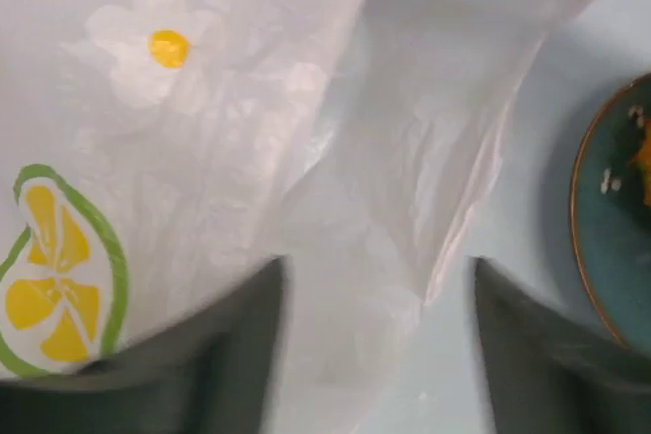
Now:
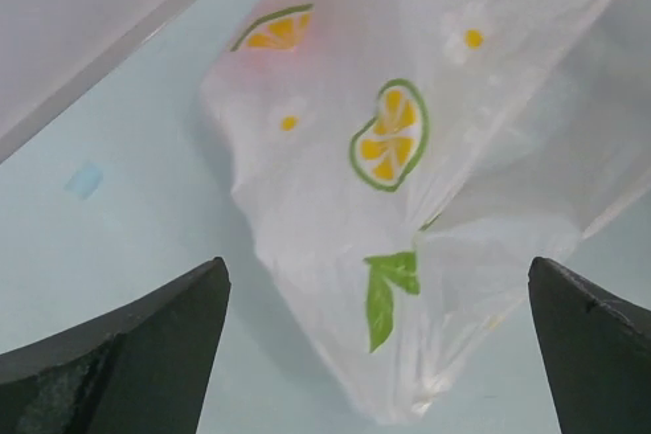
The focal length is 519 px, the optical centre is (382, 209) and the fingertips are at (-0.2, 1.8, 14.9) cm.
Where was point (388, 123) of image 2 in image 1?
[47, 249]
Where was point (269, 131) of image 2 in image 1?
out of view
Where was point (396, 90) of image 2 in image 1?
[40, 185]
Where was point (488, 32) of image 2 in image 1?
[198, 28]
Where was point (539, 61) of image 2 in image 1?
[309, 54]
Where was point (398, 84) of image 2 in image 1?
[39, 173]
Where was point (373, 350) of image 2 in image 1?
out of view
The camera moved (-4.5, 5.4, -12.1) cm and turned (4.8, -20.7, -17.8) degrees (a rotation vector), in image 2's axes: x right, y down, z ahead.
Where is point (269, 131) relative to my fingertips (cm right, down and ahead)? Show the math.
Match in image 1: out of view, so can't triangulate
Depth by eye ≈ 32.3 cm
Right of the camera = (x - centre x) * depth / focal length = (269 - 382) * 32.3 / 519 = -7.0 cm
Down from the camera = (y - centre y) * depth / focal length = (131 - 209) * 32.3 / 519 = -4.9 cm
Offset = (right, down, depth) - fingertips = (-7.0, -4.9, 32.3) - (-0.2, 1.8, 14.9) = (-6.8, -6.7, 17.4) cm
Between the fingers? no
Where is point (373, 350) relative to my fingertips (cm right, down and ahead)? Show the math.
Match in image 1: out of view, so can't triangulate
Depth by eye ≈ 31.3 cm
Right of the camera = (x - centre x) * depth / focal length = (373 - 382) * 31.3 / 519 = -0.5 cm
Down from the camera = (y - centre y) * depth / focal length = (350 - 209) * 31.3 / 519 = 8.5 cm
Offset = (right, down, depth) - fingertips = (-0.5, 8.5, 31.3) - (-0.2, 1.8, 14.9) = (-0.3, 6.7, 16.4) cm
Between the fingers? no
